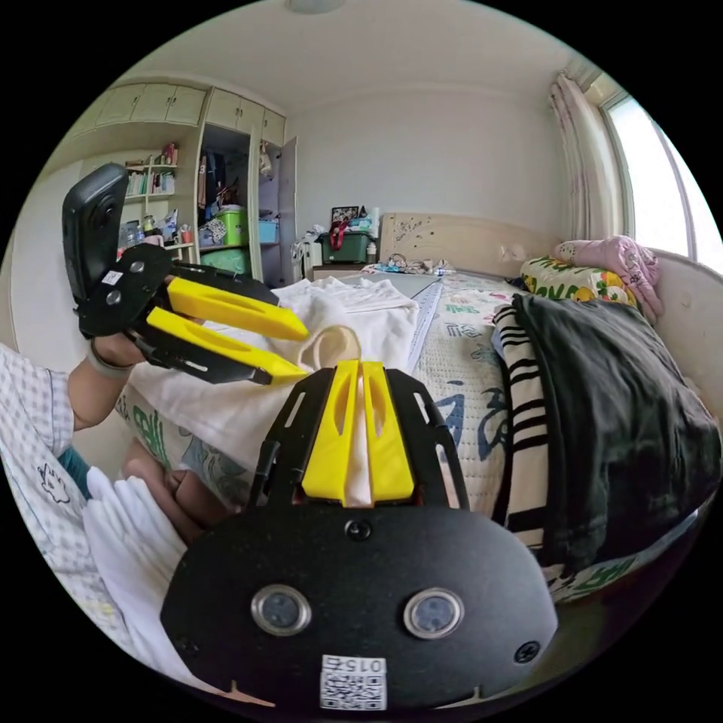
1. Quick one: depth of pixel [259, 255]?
239 cm.
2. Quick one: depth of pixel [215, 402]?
20 cm.
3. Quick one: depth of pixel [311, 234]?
218 cm.
